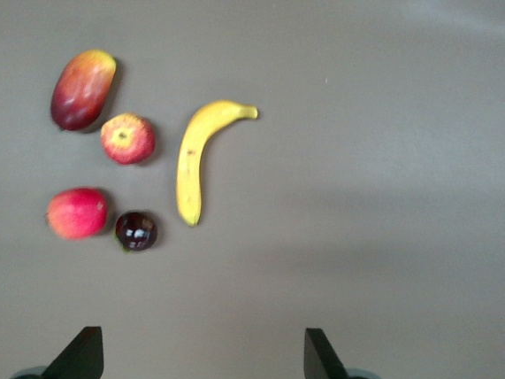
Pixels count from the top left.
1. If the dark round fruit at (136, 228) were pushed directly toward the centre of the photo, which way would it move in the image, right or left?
Right
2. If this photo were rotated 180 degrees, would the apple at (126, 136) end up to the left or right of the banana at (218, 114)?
Right
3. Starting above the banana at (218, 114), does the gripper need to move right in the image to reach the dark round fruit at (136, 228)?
No
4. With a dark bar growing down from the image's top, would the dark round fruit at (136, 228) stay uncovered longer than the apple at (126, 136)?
Yes
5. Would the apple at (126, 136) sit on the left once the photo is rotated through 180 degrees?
No
